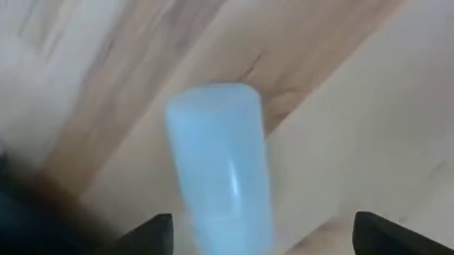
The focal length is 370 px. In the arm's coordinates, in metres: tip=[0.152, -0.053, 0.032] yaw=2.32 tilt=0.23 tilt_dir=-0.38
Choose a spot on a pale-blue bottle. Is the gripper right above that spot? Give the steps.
Pale-blue bottle: at (220, 169)
Spot straight below the gripper: (279, 159)
Offset right in the image ≈ -0.019 m
Offset up in the image ≈ 0.007 m (as if seen from straight overhead; perspective puts the point's pixel below the landing spot)
Image right, in the arm's axes = (cos(yaw), sin(yaw)) = (cos(2.32), sin(2.32)) = (-0.681, 0.732)
Image up, in the arm's axes = (-sin(yaw), cos(yaw)) = (-0.732, -0.681)
Move = offset right × image right + offset up × image up = -0.019 × (-0.681, 0.732) + 0.007 × (-0.732, -0.681) = (0.008, -0.019) m
New position = tip + move = (0.152, -0.053) + (0.008, -0.019) = (0.160, -0.072) m
Distance to move = √(0.008² + (-0.019)²) = 0.021 m
Lined up (within 0.02 m)? 0.021 ≥ 0.02, so no
